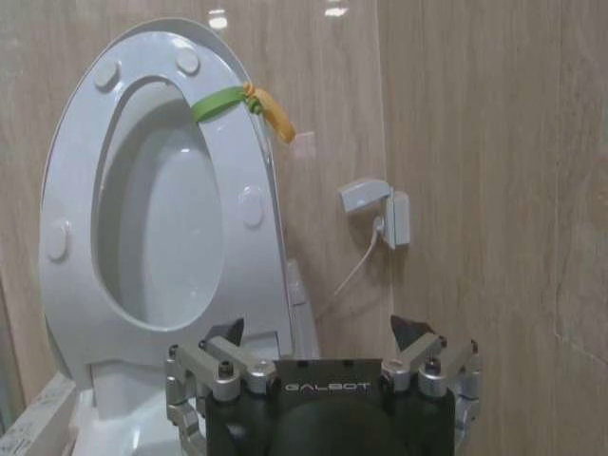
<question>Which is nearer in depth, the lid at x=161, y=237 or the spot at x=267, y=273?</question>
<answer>The spot at x=267, y=273 is closer to the camera.</answer>
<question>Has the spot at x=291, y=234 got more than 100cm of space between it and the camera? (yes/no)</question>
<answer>no</answer>
